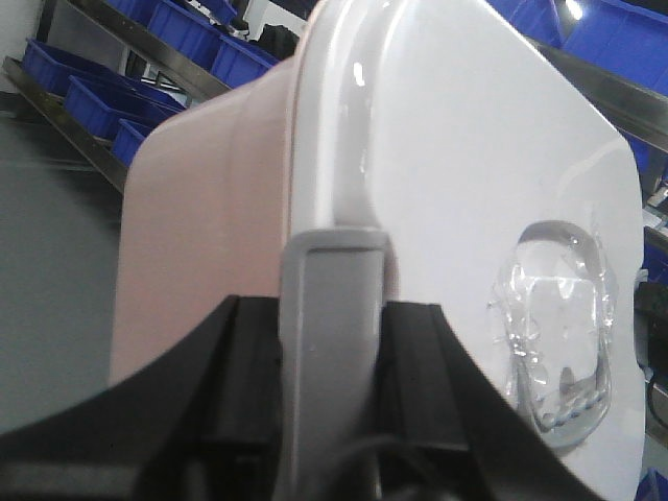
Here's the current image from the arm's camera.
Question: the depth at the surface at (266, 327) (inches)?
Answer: Roughly 4.1 in from the viewpoint.

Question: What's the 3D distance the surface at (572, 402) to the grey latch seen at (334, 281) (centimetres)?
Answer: That's roughly 17.7 cm.

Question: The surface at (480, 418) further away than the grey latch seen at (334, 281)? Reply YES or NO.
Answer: NO

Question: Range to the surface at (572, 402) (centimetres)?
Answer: Around 22.9 cm.

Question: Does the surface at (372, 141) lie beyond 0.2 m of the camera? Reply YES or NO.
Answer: NO

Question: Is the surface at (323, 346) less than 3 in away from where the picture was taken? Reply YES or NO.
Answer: NO

